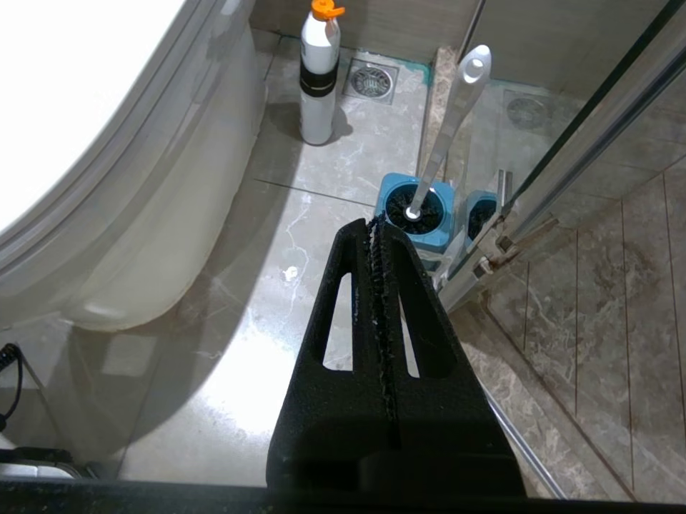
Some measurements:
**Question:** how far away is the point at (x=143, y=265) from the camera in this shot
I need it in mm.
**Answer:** Approx. 578 millimeters

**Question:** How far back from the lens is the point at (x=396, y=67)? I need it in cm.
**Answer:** Approx. 94.1 centimeters

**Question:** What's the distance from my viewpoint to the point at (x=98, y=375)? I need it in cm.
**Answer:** Approx. 65.6 centimeters

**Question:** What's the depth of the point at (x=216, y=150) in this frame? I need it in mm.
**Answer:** Approx. 670 millimeters

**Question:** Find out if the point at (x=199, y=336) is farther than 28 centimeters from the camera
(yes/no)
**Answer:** Yes

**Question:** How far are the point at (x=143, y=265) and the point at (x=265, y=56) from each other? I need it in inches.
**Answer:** Approx. 21.3 inches

